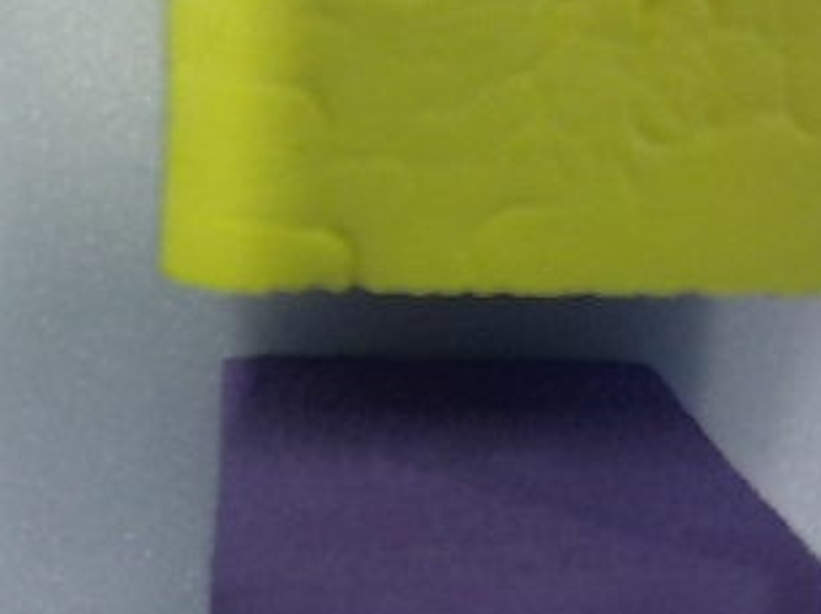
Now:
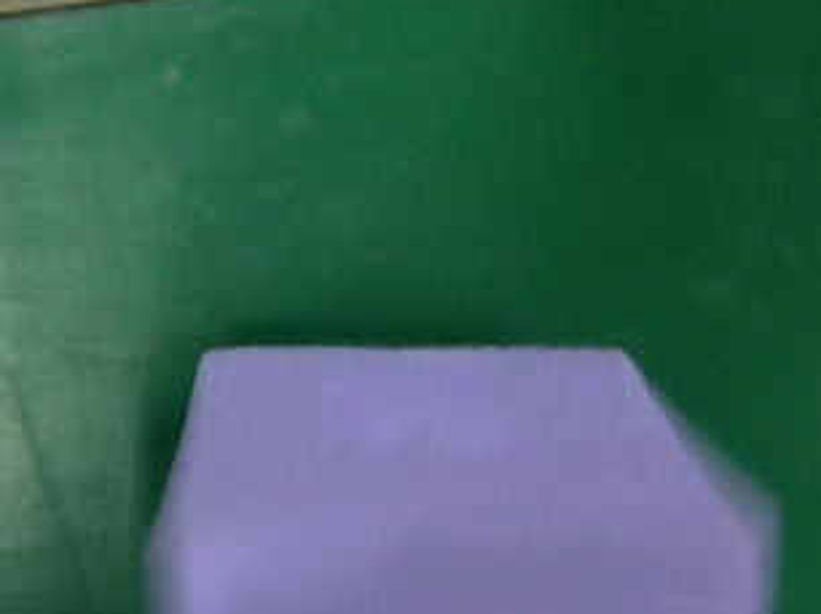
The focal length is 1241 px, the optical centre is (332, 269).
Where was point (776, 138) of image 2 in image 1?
out of view
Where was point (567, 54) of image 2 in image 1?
out of view
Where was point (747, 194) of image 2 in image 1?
out of view
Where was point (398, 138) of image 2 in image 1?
out of view
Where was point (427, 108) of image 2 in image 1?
out of view
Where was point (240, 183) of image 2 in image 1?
out of view
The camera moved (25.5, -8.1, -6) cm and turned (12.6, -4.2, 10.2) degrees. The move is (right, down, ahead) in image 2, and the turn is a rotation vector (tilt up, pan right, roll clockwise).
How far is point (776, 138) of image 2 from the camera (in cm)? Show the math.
Same point in image 1: out of view, so can't triangulate
Estimated depth ≈ 18.4 cm
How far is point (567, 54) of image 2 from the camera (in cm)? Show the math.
Same point in image 1: out of view, so can't triangulate
Estimated depth ≈ 18.3 cm
